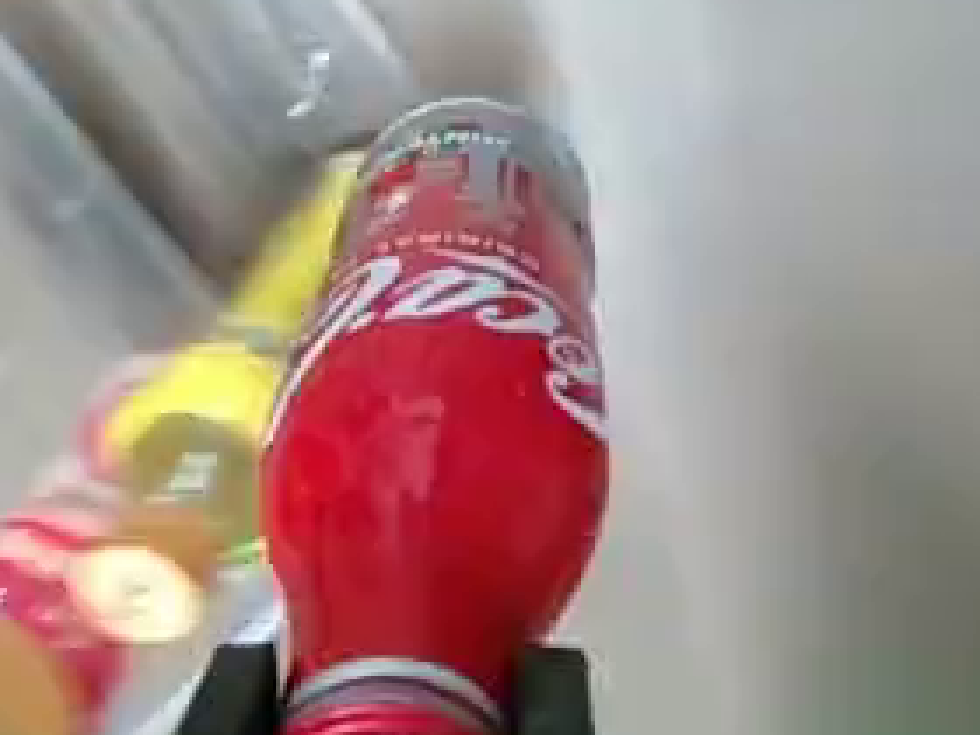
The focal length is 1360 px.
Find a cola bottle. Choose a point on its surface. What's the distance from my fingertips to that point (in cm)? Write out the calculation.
Where the fingertips would meet: at (403, 716), depth ≈ 15.6 cm
Cola bottle: at (432, 498), depth ≈ 16.3 cm
Ahead = object depth - fingertip depth = 16.3 - 15.6 = 0.7 cm
Right of the fingertips ≈ 0.3 cm
Down from the fingertips ≈ -2.4 cm
Total distance = √(ahead² + right² + down²) = √(0.7² + 0.3² + (-2.4)²) = 2.5 cm
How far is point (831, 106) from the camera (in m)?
0.450
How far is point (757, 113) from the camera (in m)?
0.458
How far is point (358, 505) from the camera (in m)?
0.164
